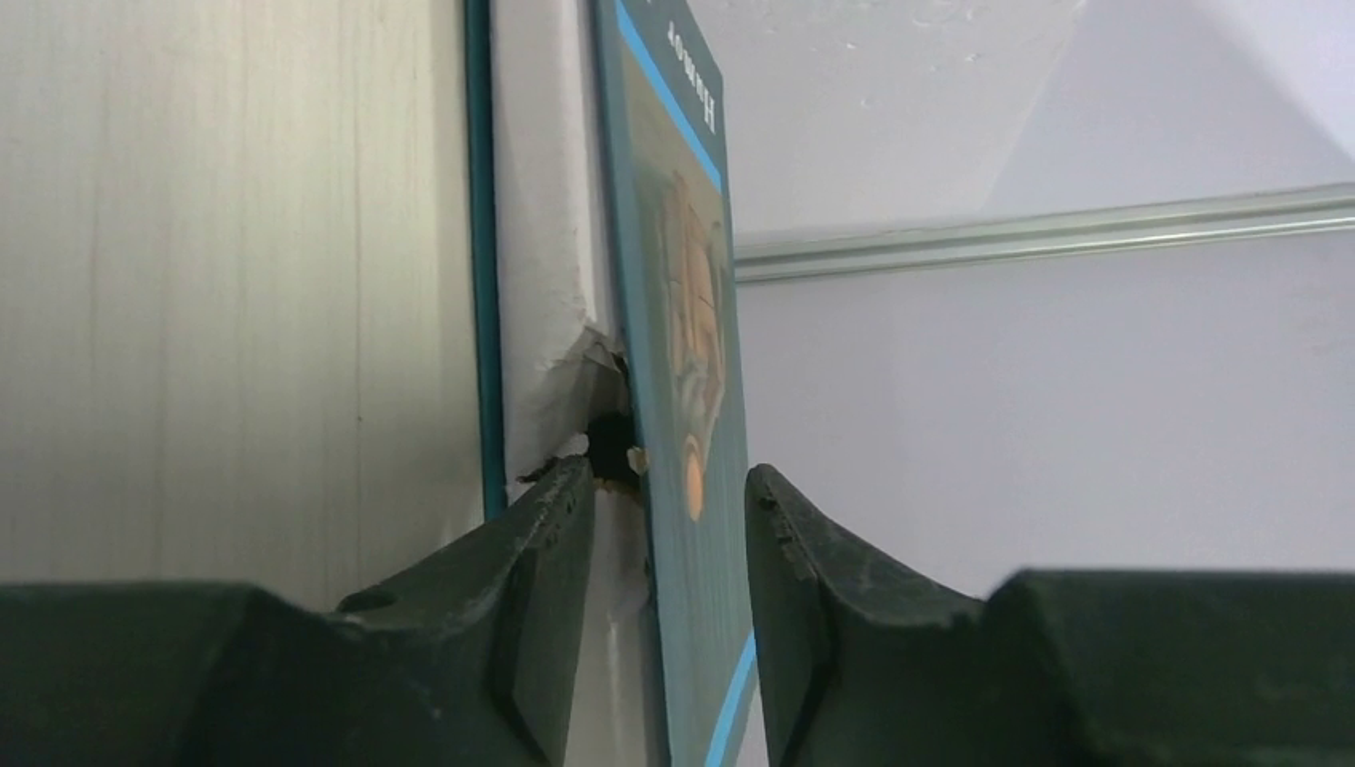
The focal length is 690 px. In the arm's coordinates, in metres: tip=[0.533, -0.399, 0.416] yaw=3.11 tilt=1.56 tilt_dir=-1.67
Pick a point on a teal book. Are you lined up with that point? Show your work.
Teal book: pixel (660, 88)
Spot straight below the gripper: (651, 471)
Error right in the image: about -0.021 m
Error up in the image: about 0.115 m
Image right, in the arm's axes = (cos(yaw), sin(yaw)) = (cos(3.11), sin(3.11)) = (-1.000, 0.032)
Image up, in the arm's axes = (-sin(yaw), cos(yaw)) = (-0.032, -1.000)
Move = error right * image right + error up * image up = -0.021 * (-1.000, 0.032) + 0.115 * (-0.032, -1.000) = (0.017, -0.116) m
Goal = tip + move = (0.533, -0.399) + (0.017, -0.116) = (0.550, -0.515) m
Length of the move = sqrt(0.017^2 + (-0.116)^2) = 0.117 m
Lined up (within 0.02 m)? 0.117 >= 0.02, so no
